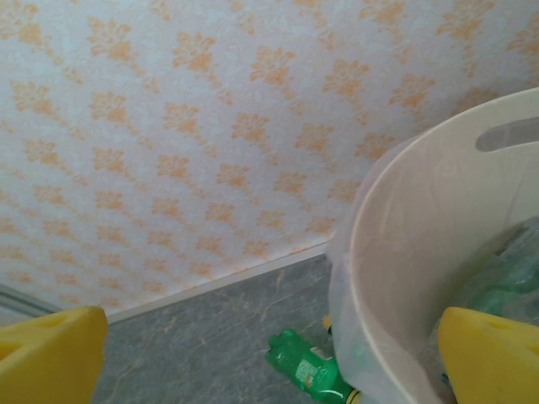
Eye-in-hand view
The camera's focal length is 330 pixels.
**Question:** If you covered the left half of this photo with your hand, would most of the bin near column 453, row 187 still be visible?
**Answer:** Yes

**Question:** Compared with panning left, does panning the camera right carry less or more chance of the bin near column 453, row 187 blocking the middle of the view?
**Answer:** More

